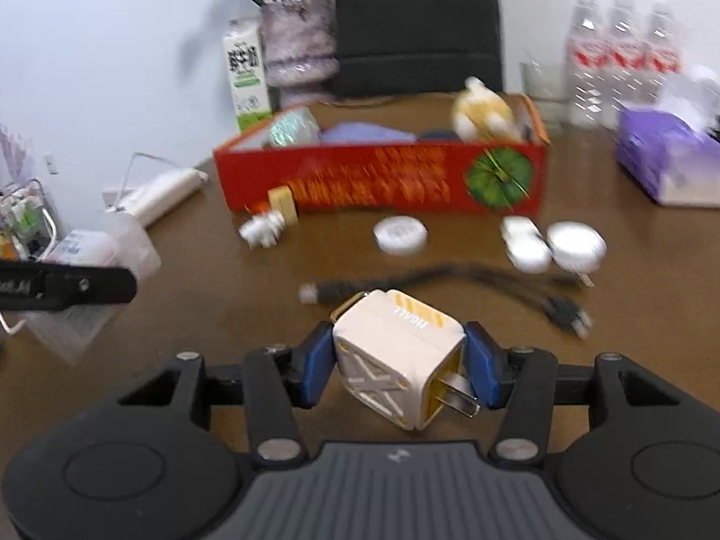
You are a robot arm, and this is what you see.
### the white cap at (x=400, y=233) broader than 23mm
yes

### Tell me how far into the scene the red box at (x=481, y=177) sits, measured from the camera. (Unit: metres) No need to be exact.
About 0.33m.

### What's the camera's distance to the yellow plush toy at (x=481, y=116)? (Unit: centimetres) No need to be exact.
Roughly 34cm.

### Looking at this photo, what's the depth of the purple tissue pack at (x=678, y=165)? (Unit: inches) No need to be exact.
13in.

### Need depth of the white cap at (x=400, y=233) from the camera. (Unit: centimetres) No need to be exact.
Depth: 32cm.

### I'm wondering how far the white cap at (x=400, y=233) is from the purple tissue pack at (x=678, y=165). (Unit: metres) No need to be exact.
About 0.27m apart.

